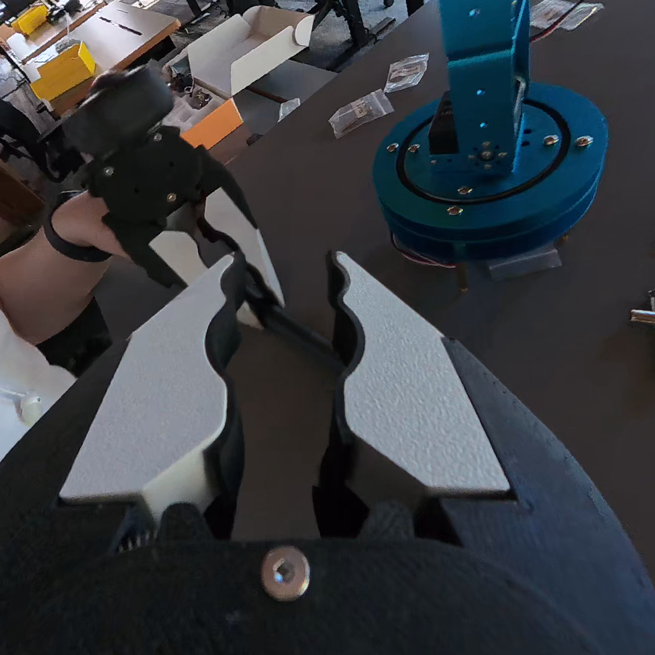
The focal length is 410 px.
Operator: What's the range from the camera to the spot at (618,255) in cm?
Robot: ~25.6 centimetres
Operator: How far back from the lens is the spot at (543,140) in cm?
Robot: ~21.9 centimetres
Operator: What's farther from the viewpoint: the spot at (626,29) or the spot at (408,643)?
Robot: The spot at (626,29)
